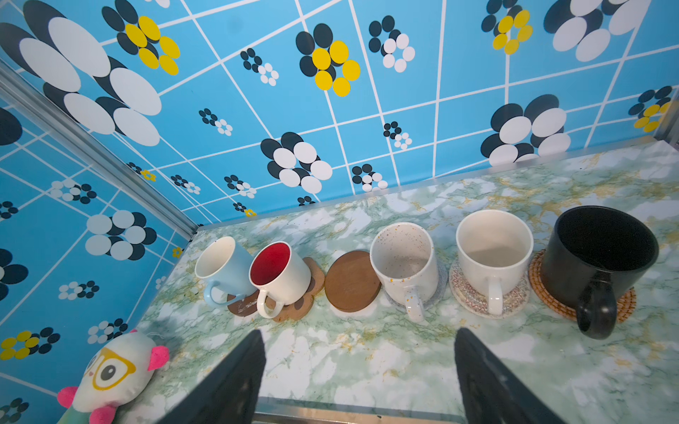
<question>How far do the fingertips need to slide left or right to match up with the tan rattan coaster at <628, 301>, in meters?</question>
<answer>right: 0.339</answer>
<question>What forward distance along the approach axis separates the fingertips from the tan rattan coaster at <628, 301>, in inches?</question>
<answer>6.0</answer>
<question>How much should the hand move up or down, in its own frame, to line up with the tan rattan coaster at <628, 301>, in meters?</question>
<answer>down: 0.141</answer>
